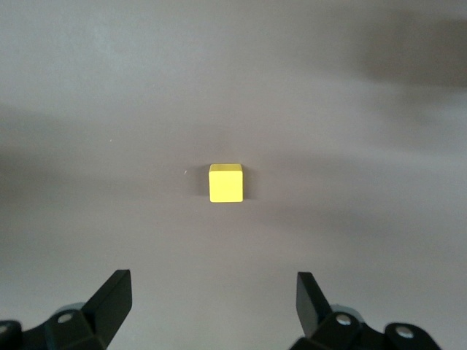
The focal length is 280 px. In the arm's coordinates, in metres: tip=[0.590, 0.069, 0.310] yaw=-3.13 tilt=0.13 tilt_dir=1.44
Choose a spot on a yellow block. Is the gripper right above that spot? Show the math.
Yellow block: at (226, 176)
Spot straight below the gripper: (229, 173)
Error right in the picture ~ -0.004 m
Error up in the picture ~ -0.005 m
Picture right, in the arm's axes = (cos(yaw), sin(yaw)) = (cos(-3.13), sin(-3.13)) = (-1.000, -0.012)
Picture up, in the arm's axes = (-sin(yaw), cos(yaw)) = (0.012, -1.000)
Move = error right * picture right + error up * picture up = -0.004 * (-1.000, -0.012) + (-0.005) * (0.012, -1.000) = (0.004, 0.005) m
Goal = tip + move = (0.590, 0.069) + (0.004, 0.005) = (0.594, 0.074) m
Distance to move = sqrt(0.004**2 + 0.005**2) = 0.006 m
Lined up (within 0.02 m)? 0.006 < 0.02, so yes
